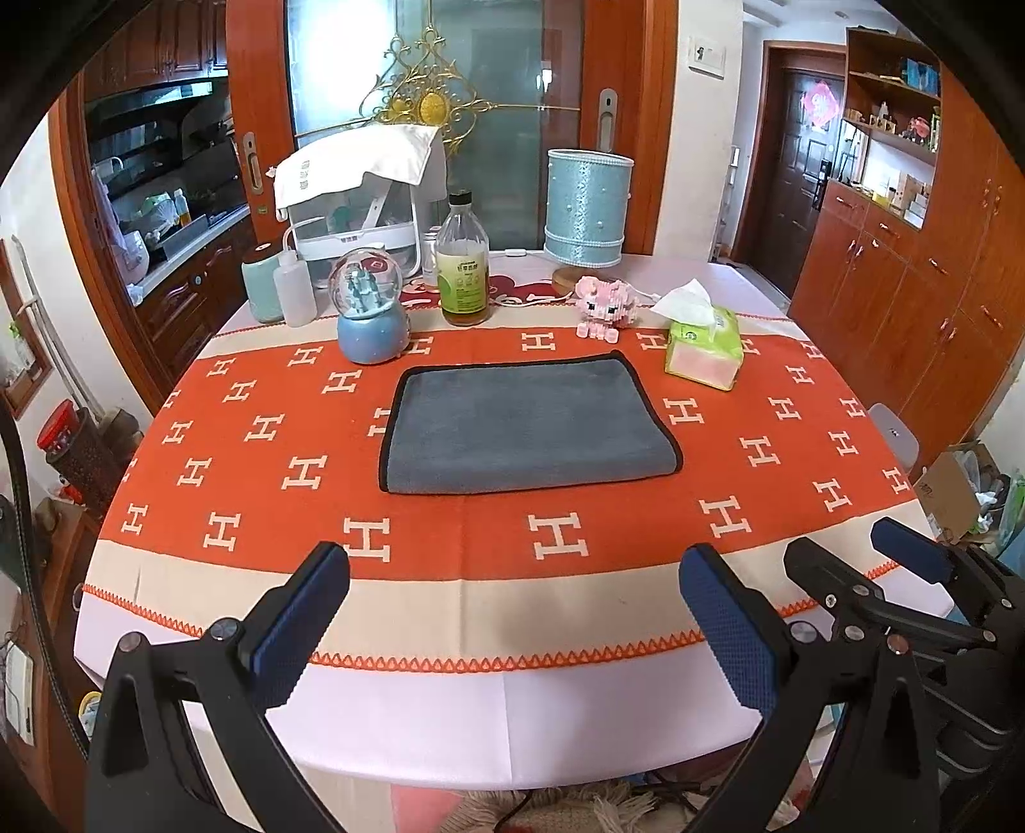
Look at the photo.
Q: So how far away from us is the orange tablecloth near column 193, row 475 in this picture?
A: 373 millimeters
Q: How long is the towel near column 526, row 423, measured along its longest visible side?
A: 294 millimeters
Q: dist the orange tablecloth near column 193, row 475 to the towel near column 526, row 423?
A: 420 millimeters
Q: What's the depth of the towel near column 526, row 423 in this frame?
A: 422 millimeters
